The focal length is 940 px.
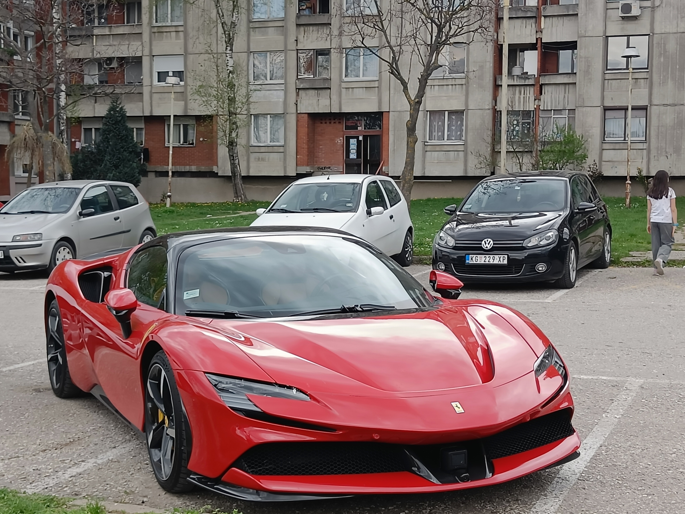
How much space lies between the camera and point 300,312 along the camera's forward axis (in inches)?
206

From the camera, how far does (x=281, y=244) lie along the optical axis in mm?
5854

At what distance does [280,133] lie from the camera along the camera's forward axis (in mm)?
47803

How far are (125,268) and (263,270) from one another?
132cm

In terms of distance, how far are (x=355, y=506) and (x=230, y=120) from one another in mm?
39501

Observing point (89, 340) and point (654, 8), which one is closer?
point (89, 340)

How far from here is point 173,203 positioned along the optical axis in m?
49.3

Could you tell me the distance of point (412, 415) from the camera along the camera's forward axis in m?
4.15

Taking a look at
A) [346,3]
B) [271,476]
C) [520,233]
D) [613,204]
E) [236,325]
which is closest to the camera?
[271,476]

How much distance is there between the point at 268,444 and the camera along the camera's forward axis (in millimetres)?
4133

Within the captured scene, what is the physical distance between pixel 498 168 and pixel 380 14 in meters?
16.1

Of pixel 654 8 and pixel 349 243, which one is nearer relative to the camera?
pixel 349 243

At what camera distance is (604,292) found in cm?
1321

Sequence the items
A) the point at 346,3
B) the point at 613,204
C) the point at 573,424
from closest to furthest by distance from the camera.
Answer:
the point at 573,424
the point at 613,204
the point at 346,3

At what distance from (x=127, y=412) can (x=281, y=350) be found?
1.39 metres

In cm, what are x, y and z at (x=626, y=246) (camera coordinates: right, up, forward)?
(566, 21, 1882)

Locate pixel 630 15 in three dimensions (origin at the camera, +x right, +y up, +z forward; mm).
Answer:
(12754, 10691, 41925)

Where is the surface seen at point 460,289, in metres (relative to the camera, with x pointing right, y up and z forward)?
(0.76, -0.21, 6.11)

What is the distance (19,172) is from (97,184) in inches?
1521

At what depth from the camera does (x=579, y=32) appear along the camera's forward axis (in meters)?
43.0

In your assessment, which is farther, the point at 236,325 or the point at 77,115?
the point at 77,115

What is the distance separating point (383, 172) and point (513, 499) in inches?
1645

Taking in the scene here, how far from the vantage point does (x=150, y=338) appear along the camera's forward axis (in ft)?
16.4
